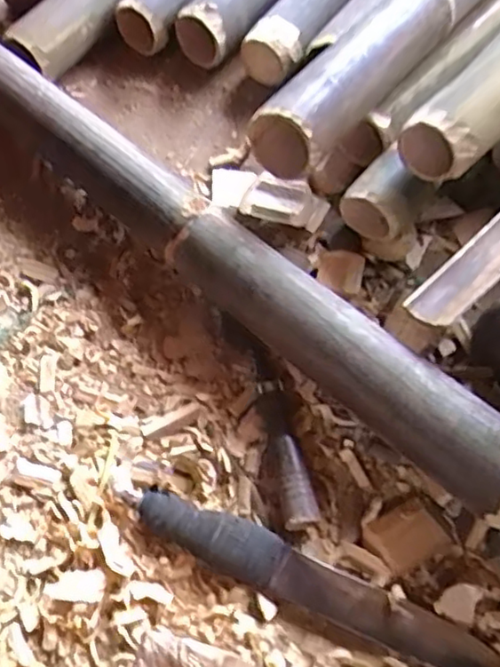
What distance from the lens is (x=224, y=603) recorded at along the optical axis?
1.449 ft

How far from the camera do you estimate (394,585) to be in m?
0.440

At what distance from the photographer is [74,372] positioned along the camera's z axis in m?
0.511

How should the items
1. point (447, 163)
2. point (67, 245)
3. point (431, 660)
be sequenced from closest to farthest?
1. point (431, 660)
2. point (447, 163)
3. point (67, 245)

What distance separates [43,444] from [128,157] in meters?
0.246

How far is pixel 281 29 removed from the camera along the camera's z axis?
0.625 m

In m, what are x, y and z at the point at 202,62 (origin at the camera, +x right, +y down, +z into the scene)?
(-0.051, -0.287, 0.662)

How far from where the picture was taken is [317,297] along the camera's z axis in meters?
0.467

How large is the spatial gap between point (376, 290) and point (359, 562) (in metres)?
0.221

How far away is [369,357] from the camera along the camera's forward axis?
1.457 feet

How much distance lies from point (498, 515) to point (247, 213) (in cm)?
31.2

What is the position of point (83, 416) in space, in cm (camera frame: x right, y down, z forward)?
(-13.3, 6.6, 49.3)

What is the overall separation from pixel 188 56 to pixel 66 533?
496 millimetres

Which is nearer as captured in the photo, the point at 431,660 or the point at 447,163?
the point at 431,660

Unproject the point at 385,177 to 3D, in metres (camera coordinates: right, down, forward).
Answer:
(0.108, -0.127, 0.525)

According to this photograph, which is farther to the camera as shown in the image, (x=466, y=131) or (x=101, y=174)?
(x=101, y=174)

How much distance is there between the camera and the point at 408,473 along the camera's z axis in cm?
48.6

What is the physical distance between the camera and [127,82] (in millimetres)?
657

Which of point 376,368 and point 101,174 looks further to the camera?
point 101,174

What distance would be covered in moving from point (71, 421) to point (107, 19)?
1.438 ft

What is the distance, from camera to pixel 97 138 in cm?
53.2

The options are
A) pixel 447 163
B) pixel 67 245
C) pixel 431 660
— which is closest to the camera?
pixel 431 660

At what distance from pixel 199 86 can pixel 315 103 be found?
0.740ft
